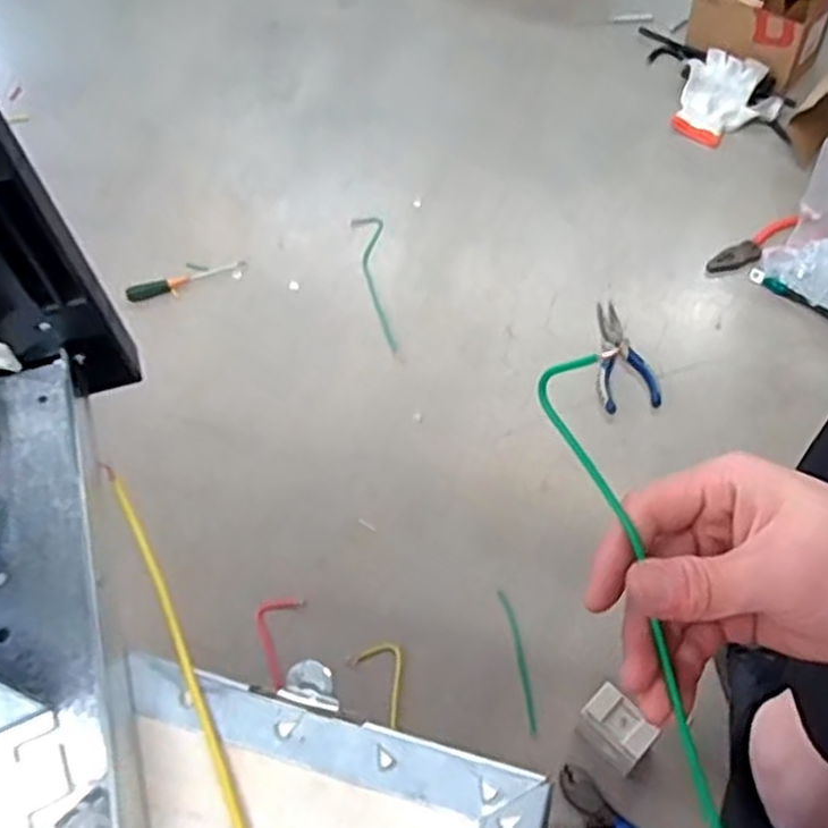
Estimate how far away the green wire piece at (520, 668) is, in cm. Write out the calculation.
Edge pixels: (503, 591), (537, 733)
Actual size across the view ≈ 14.3 cm
Apparent size = √((537 − 503)² + (733 − 591)²) = 146 px
Focal length ≈ 830 px
Depth = focal length × actual size / apparent size = 830 × 14.3 / 146 = 81.3 cm
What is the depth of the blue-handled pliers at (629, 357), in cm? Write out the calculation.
Edge pixels: (598, 301), (612, 415)
Actual size across the view ≈ 13.7 cm
Apparent size = √((612 − 598)² + (415 − 301)²) = 115 px
Depth = focal length × actual size / apparent size = 830 × 13.7 / 115 = 98.9 cm
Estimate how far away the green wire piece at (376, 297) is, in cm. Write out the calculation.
Edge pixels: (375, 216), (392, 355)
Actual size across the view ≈ 17.8 cm
Apparent size = √((392 − 375)² + (355 − 216)²) = 140 px
Depth = focal length × actual size / apparent size = 830 × 17.8 / 140 = 105.5 cm
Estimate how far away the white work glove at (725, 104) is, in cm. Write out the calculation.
Edge pixels: (734, 55), (706, 147)
Actual size across the view ≈ 13.8 cm
Apparent size = √((734 − 706)² + (147 − 55)²) = 96 px
Depth = focal length × actual size / apparent size = 830 × 13.8 / 96 = 119.3 cm
